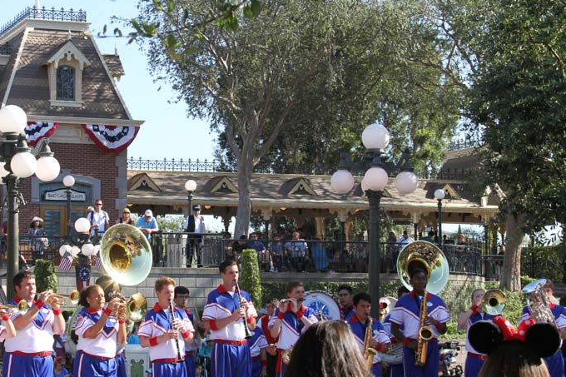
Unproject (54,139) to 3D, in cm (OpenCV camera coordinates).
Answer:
(-694, -149, 3151)

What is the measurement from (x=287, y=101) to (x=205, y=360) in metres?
19.3

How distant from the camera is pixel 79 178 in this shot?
1236 inches

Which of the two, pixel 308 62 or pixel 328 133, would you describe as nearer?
pixel 308 62

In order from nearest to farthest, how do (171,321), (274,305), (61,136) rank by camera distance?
(171,321), (274,305), (61,136)

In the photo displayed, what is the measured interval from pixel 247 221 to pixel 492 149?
39.8 ft

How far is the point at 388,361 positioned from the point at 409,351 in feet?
1.64

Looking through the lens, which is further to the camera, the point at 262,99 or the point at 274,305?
the point at 262,99

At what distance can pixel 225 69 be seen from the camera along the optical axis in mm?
32721

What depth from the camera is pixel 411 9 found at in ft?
116

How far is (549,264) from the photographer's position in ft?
118

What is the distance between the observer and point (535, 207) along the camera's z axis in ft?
70.1

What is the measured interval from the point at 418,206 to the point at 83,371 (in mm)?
30252

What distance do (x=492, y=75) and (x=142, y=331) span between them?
1354 cm

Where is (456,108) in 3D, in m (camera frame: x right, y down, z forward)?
(5.68, -2.62, 34.48)

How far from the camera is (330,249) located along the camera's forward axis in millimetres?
28877

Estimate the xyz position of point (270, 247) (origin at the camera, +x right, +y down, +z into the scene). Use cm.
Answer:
(-35, 161, 2852)

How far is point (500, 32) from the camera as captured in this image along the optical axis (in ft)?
75.3

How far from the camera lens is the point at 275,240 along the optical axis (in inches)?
1116

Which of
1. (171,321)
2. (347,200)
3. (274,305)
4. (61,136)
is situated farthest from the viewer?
(347,200)

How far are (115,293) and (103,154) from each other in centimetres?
2190

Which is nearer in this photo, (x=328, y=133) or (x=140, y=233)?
(x=140, y=233)

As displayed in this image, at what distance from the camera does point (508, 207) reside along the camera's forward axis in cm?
2450
